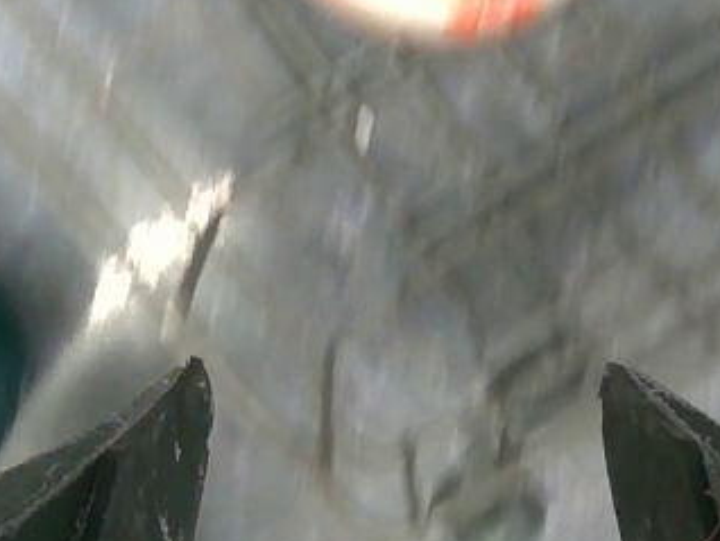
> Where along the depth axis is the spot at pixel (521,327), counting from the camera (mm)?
The picture puts the spot at pixel (521,327) at a depth of 311 millimeters.
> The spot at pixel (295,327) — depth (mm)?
From where the picture was taken, the spot at pixel (295,327) is about 308 millimeters away.
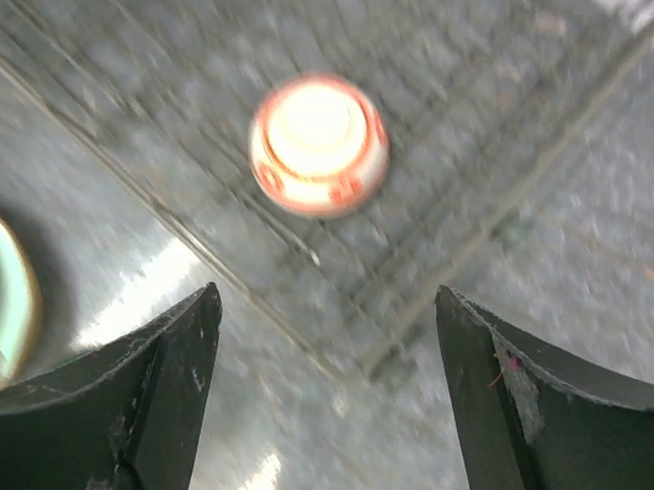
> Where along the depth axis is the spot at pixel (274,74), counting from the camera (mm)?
The picture puts the spot at pixel (274,74) at a depth of 415 millimeters.
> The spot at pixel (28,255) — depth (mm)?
From where the picture was taken, the spot at pixel (28,255) is about 391 millimeters away.
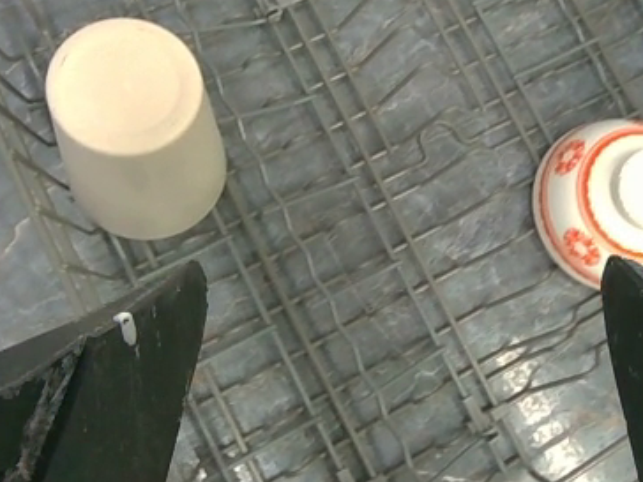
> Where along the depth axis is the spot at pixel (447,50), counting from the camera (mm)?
The picture puts the spot at pixel (447,50) at a depth of 455 millimeters.
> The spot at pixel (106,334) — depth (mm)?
From where the picture was taken, the spot at pixel (106,334) is about 109 millimeters away.
